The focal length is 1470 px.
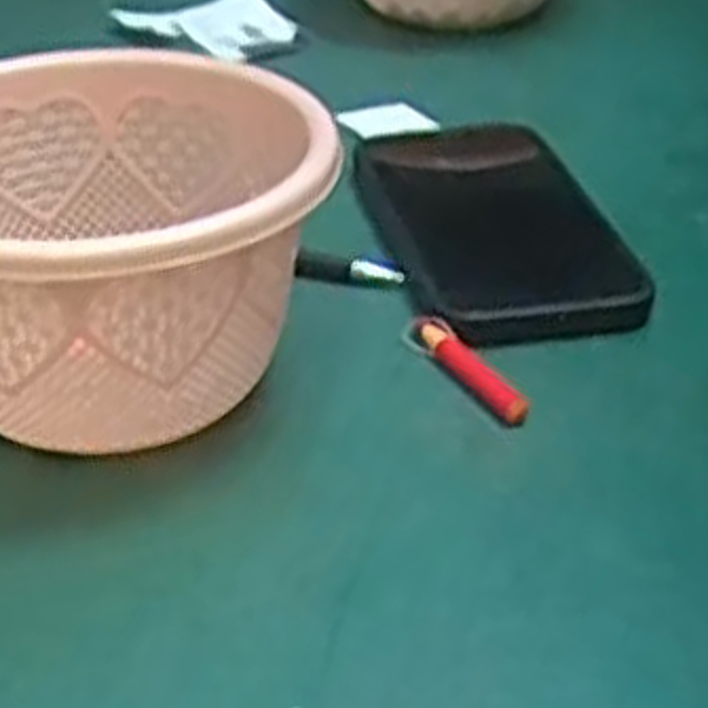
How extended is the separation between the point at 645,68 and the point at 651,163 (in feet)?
0.329

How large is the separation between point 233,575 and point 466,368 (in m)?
0.115

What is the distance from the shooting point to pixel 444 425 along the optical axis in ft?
1.509

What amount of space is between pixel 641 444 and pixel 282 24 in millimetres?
358

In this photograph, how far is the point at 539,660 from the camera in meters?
0.376

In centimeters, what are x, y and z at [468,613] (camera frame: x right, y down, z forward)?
(3.0, 6.9, 38.7)

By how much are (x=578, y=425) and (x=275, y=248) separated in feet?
0.376

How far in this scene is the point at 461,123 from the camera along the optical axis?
2.109 feet

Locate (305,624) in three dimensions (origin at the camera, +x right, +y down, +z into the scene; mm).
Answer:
(-13, 71, 386)

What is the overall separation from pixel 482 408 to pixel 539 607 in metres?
0.088

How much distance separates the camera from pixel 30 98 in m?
0.482

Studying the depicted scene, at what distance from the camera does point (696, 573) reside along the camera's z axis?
1.330 ft

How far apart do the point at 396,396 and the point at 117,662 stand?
0.142m

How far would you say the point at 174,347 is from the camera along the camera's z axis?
16.21 inches

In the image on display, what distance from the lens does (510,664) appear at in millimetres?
373

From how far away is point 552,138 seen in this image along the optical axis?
0.604 m

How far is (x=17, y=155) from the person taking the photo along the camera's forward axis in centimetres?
48.9

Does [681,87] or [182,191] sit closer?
[182,191]

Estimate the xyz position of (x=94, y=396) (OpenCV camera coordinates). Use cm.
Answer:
(-7.5, 1.2, 42.0)
